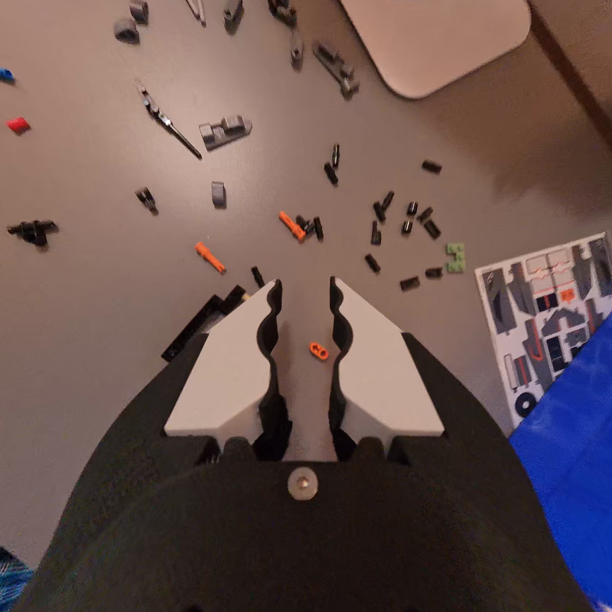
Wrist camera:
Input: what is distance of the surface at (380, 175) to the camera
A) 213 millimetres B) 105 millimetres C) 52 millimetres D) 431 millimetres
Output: A
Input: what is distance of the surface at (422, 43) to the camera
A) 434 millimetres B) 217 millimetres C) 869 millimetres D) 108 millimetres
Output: B
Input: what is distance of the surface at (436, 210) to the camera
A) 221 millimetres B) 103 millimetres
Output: A
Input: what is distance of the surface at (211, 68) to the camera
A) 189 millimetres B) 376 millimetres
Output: A
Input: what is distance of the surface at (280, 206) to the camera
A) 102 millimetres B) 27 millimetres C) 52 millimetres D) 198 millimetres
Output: D
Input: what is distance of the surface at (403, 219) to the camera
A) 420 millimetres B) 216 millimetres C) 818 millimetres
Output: B
